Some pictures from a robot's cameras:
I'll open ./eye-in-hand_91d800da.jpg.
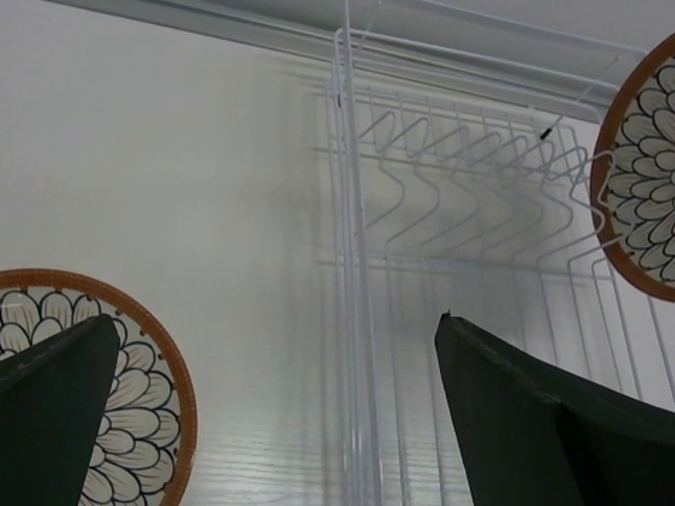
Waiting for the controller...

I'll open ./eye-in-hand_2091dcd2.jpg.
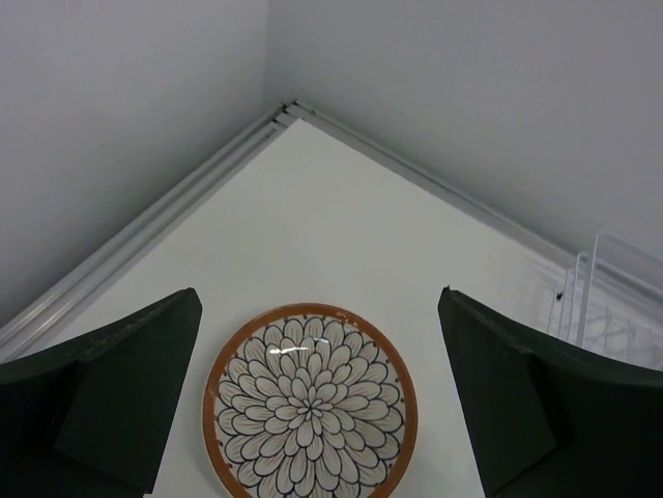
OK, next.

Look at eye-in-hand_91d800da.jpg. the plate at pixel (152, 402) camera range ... 35.7 cm
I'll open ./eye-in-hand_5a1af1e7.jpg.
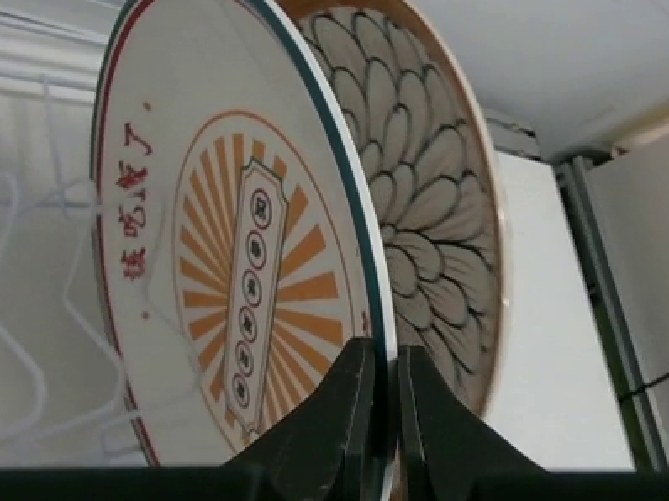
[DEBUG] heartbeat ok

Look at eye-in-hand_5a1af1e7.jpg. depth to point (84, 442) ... 29.3 cm
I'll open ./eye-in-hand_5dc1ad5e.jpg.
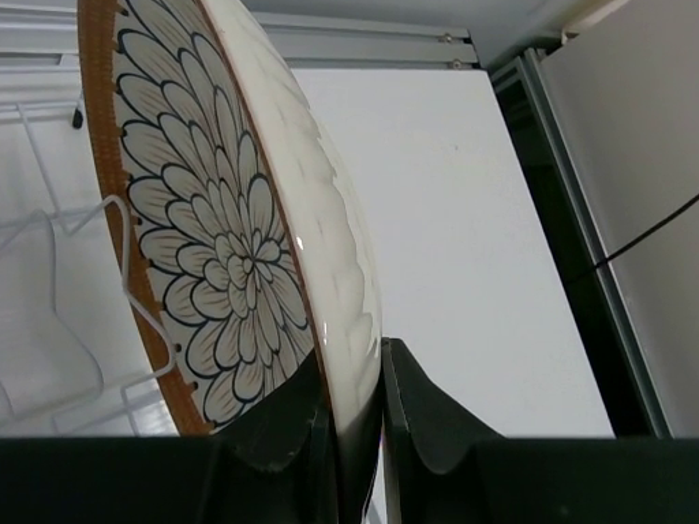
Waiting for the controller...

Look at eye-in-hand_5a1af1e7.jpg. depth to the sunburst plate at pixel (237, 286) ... 21.7 cm
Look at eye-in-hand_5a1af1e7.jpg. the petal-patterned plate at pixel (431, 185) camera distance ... 19.2 cm
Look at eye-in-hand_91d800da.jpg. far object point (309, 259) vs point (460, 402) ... Point (309, 259)
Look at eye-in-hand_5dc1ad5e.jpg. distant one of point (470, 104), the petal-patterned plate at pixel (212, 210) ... Point (470, 104)
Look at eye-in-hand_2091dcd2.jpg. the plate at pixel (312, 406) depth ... 40.5 cm
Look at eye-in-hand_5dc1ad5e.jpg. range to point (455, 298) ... 45.5 cm
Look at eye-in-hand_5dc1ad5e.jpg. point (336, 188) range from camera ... 10.7 cm
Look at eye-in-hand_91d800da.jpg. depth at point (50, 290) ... 35.3 cm
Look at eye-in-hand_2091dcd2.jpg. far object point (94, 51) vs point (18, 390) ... Point (94, 51)
